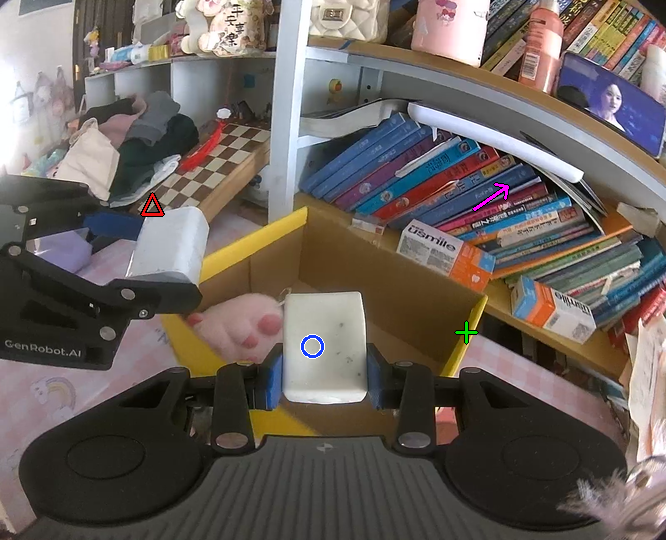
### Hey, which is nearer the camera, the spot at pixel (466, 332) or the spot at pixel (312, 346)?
the spot at pixel (312, 346)

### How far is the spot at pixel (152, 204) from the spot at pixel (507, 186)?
about 22.1 inches

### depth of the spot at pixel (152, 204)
about 18.5 inches

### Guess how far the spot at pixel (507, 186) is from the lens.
about 14.5 inches

